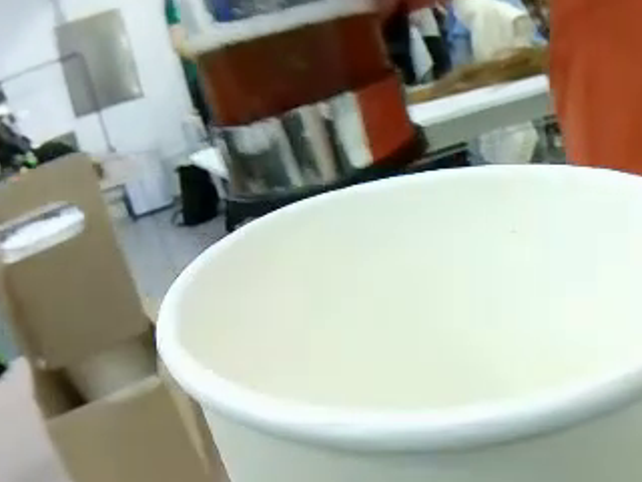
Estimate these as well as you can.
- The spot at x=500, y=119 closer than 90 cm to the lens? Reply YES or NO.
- NO
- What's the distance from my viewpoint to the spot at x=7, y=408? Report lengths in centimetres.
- Roughly 68.4 cm.
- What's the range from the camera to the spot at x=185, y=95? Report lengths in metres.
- That's 6.379 m.
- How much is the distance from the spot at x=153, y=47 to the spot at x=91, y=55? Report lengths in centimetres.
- It comes to 55.7 cm.
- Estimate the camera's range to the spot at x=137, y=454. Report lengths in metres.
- 0.427 m or so.
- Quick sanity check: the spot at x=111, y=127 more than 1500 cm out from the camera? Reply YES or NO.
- NO
